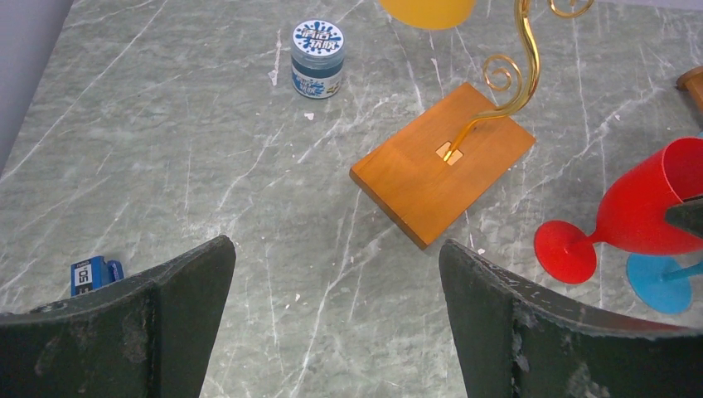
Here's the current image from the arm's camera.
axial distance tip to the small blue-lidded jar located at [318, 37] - 0.32 meters
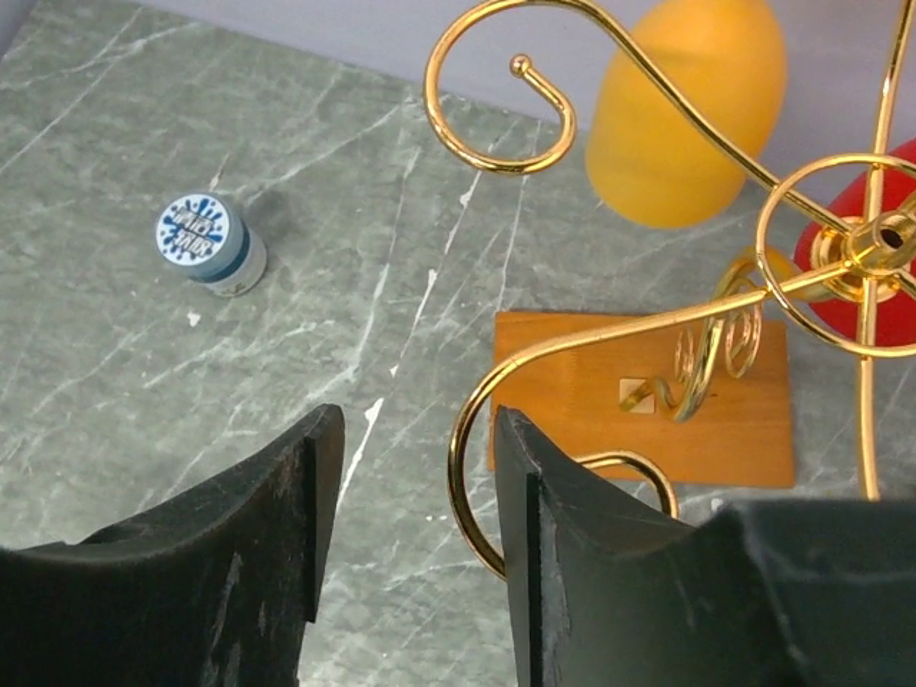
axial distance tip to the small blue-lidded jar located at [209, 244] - 0.27 meters
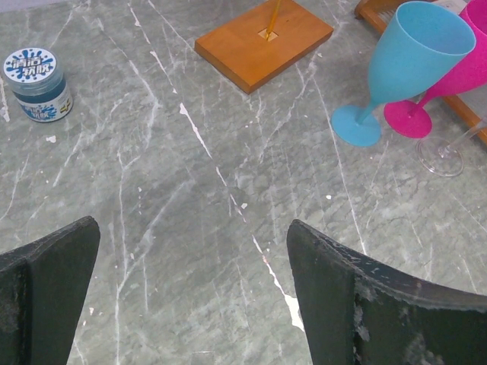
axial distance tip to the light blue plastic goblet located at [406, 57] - 0.24 meters
